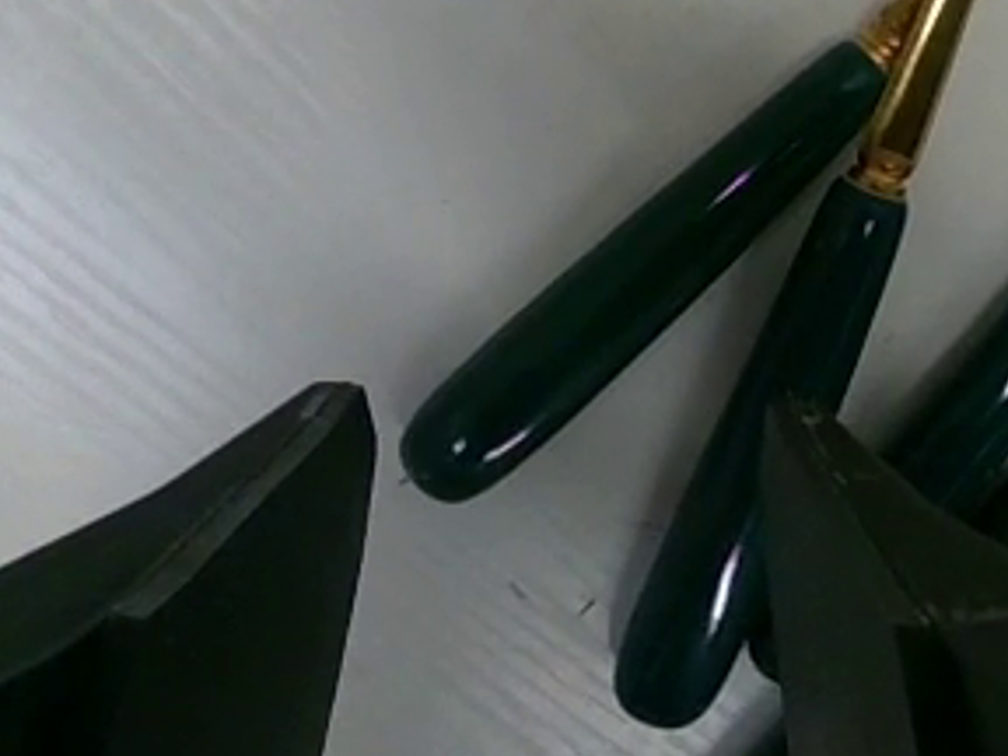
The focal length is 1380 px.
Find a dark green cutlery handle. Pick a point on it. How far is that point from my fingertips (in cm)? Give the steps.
Where the fingertips would meet: at (552, 422), depth ~ 14.9 cm
Dark green cutlery handle: at (645, 274), depth ~ 17.6 cm
Ahead = object depth - fingertip depth = 17.6 - 14.9 = 2.7 cm
Right of the fingertips ~ 1.1 cm
Down from the fingertips ~ -1.6 cm
Straight-line distance = sqrt(ahead**2 + right**2 + down**2) = sqrt(2.7**2 + 1.1**2 + (-1.6)**2) = 3.3 cm
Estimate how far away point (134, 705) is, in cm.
8.0
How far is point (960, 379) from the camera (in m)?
0.187
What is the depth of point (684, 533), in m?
0.187
